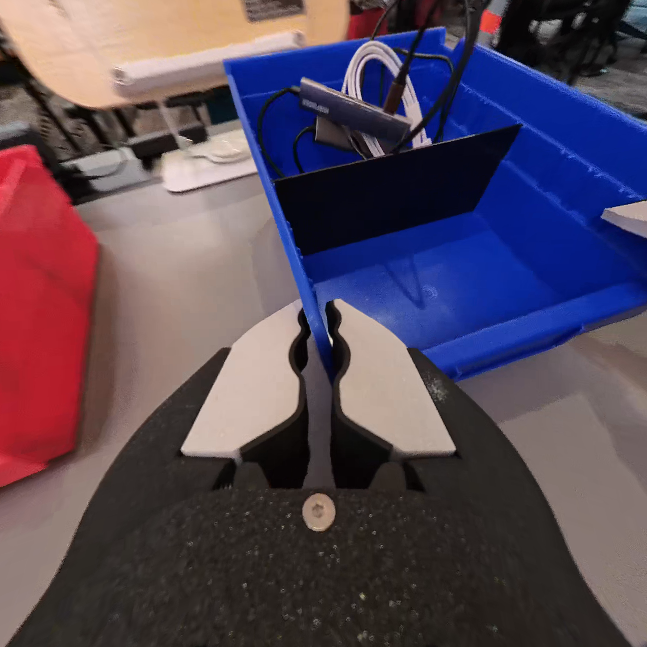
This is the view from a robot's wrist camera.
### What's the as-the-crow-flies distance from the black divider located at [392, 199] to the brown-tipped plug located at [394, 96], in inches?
3.2 in

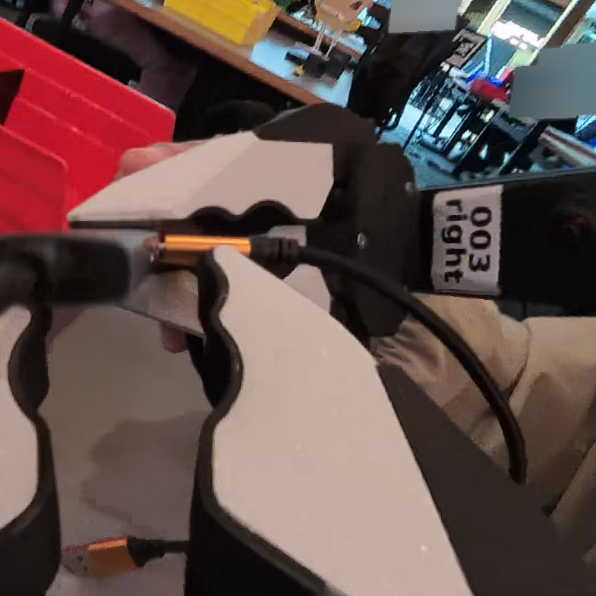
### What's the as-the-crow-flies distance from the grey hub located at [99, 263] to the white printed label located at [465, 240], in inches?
7.0 in

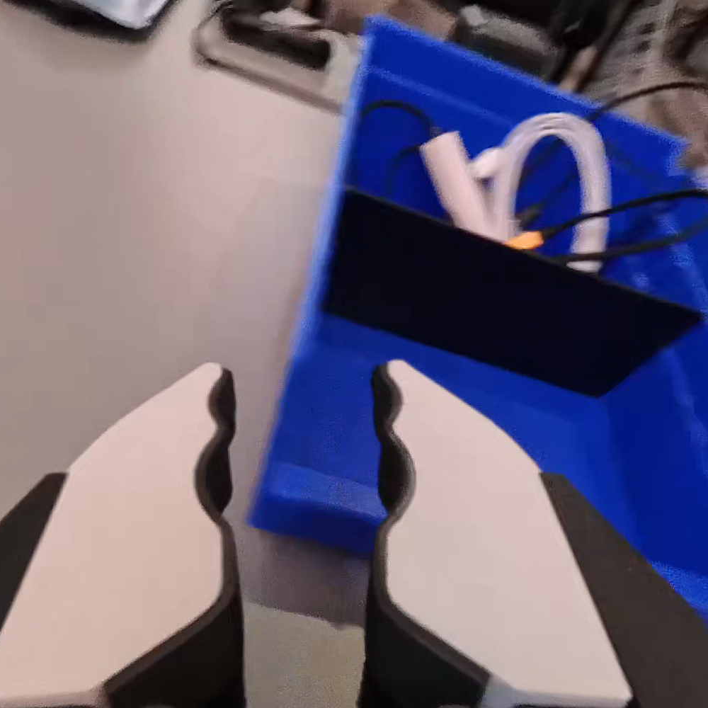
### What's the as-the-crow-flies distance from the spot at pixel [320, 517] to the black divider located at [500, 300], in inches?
6.6 in

